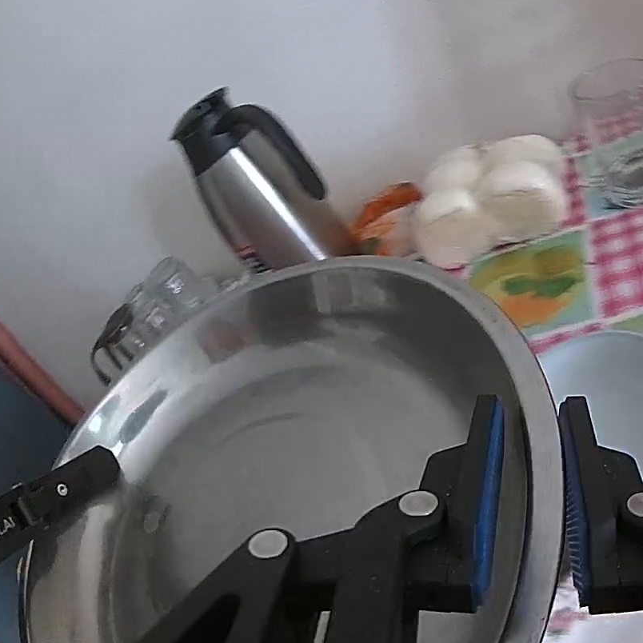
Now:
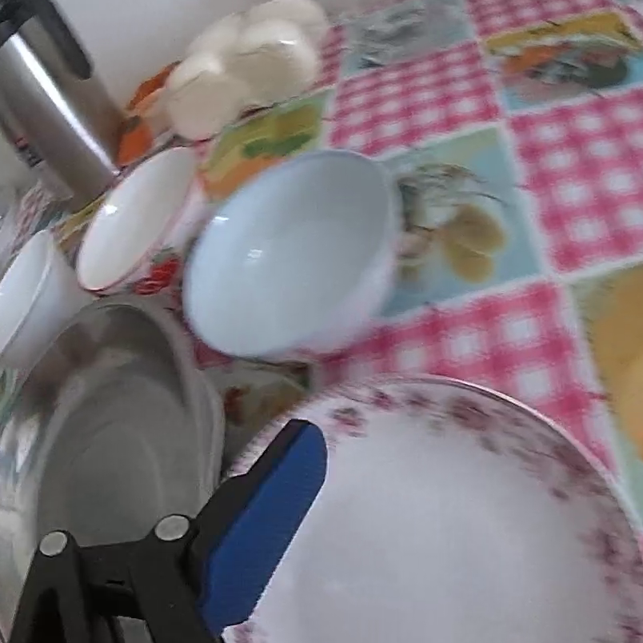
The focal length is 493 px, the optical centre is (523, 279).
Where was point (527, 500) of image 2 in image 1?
out of view
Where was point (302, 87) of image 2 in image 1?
[552, 226]
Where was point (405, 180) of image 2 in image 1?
out of view
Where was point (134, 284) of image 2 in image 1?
hidden
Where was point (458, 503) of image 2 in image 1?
out of view
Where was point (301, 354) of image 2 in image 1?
hidden
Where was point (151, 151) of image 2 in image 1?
hidden
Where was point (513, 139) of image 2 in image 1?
out of view
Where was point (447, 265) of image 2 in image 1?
out of view
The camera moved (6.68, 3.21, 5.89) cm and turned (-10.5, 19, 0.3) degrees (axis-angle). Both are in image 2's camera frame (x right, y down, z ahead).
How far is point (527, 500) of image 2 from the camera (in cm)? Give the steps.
Same point in image 1: out of view, so can't triangulate
Estimated depth ≈ 17.3 cm
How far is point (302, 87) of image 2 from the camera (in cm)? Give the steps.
Same point in image 1: (552, 226)
Lens distortion: too large to triangulate
Estimated depth ≈ 36.4 cm
